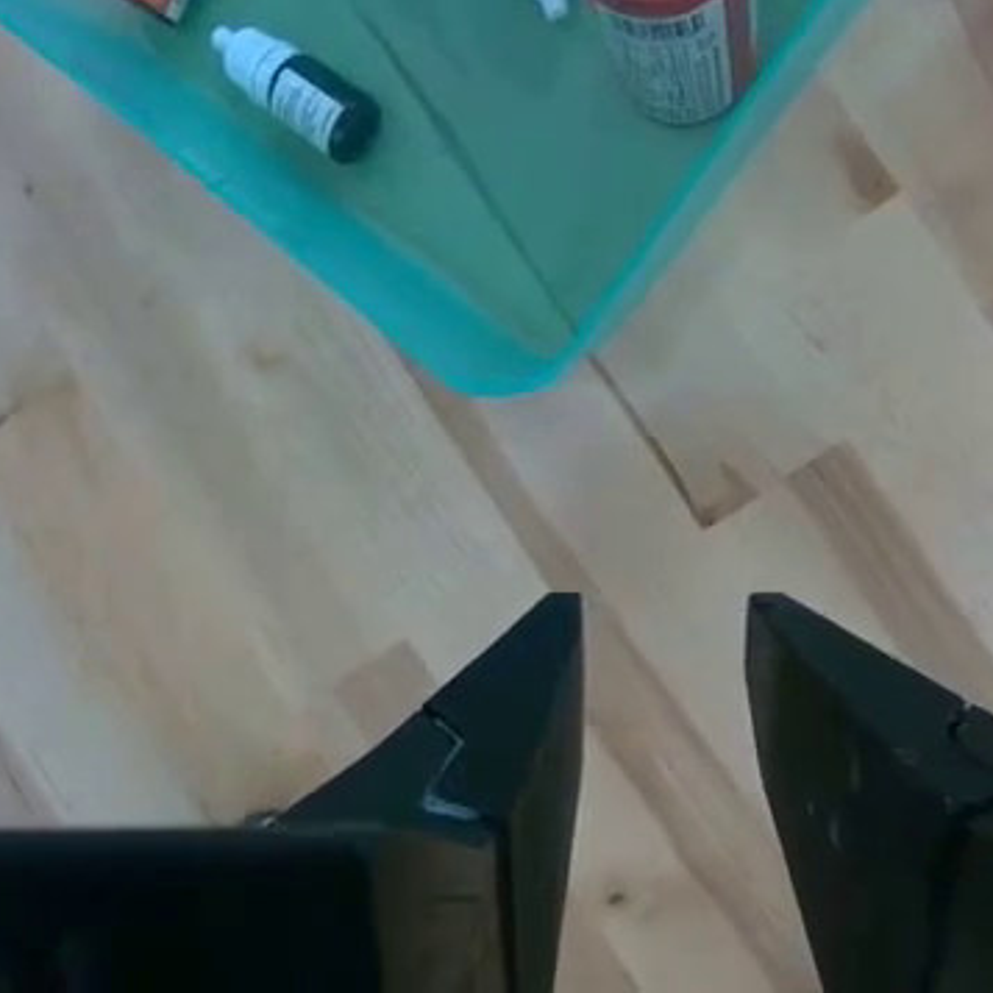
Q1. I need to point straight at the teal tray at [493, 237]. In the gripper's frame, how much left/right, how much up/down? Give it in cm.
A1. Left 3.9 cm; up 3.3 cm

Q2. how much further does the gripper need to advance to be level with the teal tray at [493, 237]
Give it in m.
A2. 0.154 m

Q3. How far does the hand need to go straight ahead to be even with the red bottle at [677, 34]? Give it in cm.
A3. 9.6 cm

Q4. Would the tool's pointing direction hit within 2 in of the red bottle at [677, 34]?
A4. Nope

